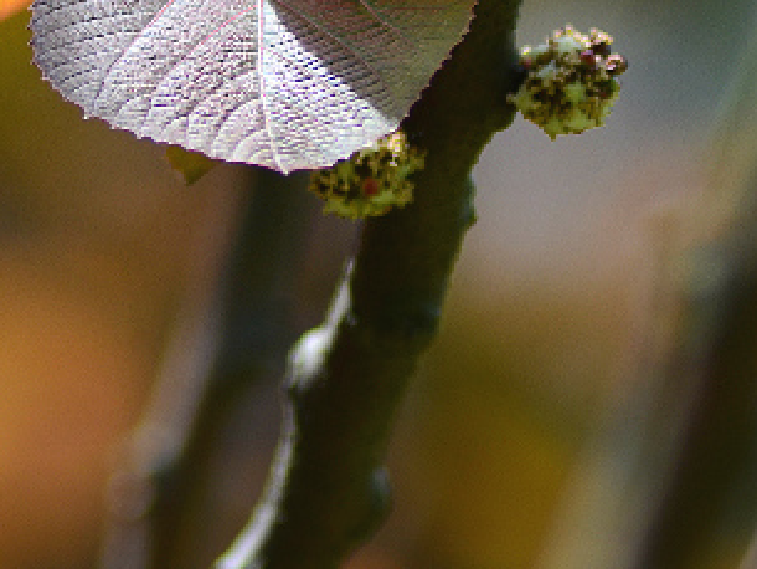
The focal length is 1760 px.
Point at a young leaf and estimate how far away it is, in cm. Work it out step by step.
Location: (254, 28)
Opposite edges: (31, 33), (467, 18)
Apparent span = √((467 − 31)² + (33 − 18)²) = 436 px
Physical span ≈ 4.2 cm
Distance from the camera = focal length × physical span ÷ apparent span = 1760 × 4.2 ÷ 436 = 17.0 cm
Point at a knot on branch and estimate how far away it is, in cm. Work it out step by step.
Location: (371, 177)
Opposite edges: (321, 200), (420, 155)
Apparent span = √((420 − 321)² + (200 − 155)²) = 109 px
Physical span ≈ 1.1 cm
Distance from the camera = focal length × physical span ÷ apparent span = 1760 × 1.1 ÷ 109 = 17.8 cm
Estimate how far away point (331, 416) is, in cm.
20.0
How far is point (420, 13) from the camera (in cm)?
16.4
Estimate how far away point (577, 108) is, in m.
0.178
